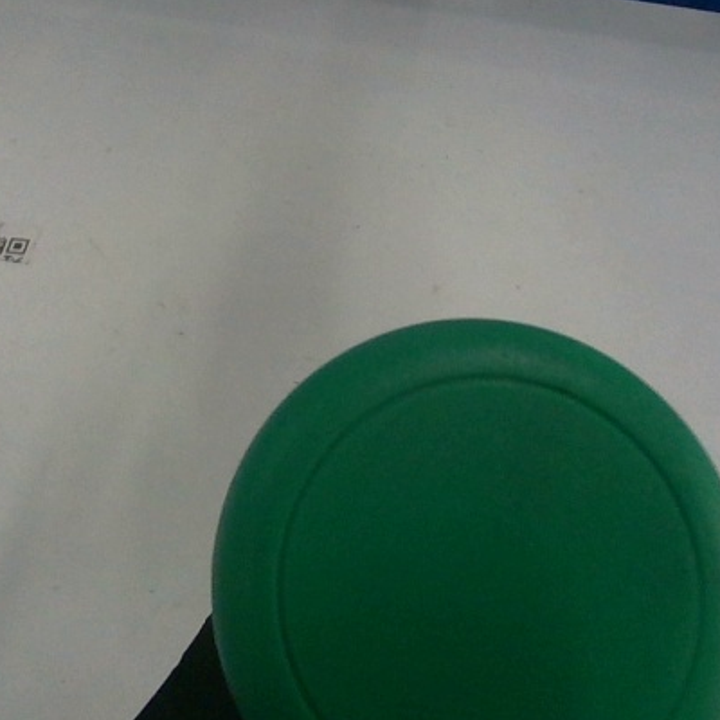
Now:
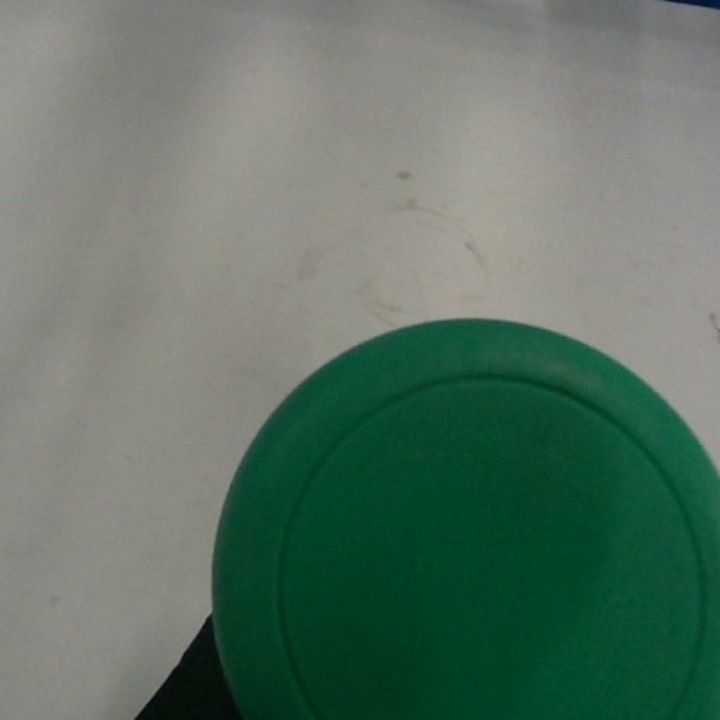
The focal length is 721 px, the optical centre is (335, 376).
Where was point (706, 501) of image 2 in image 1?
on the gripper
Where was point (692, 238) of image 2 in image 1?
[32, 151]
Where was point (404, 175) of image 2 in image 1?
out of view
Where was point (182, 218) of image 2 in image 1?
out of view
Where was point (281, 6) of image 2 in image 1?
out of view
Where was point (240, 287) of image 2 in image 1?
out of view
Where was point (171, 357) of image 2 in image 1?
out of view
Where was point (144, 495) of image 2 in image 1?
out of view
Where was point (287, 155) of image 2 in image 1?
out of view
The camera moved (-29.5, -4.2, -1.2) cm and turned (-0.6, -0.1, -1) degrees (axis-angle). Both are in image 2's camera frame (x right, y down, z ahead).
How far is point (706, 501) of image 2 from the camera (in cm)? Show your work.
Match in image 1: it moves with the camera, so can't triangulate
Depth ≈ 6.2 cm
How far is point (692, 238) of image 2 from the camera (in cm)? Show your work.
Match in image 1: (32, 151)
Lens distortion: small
Without the rotation = (32, 151) rotated by (0.6, 0.1, 1) degrees = (37, 138)
Shift in x = 37 − 692 = -655 px
Pixels from centre = 37 − 335 = -298 px
Depth = (focal length × move right − pixels from centre × move ahead) ÷ shift = (721 × (-29.5) − (-298) × (-1.2)) ÷ (-655) = (-21269.5 − 357.6) ÷ (-655) = -21627.1 ÷ (-655) = 33.0 cm
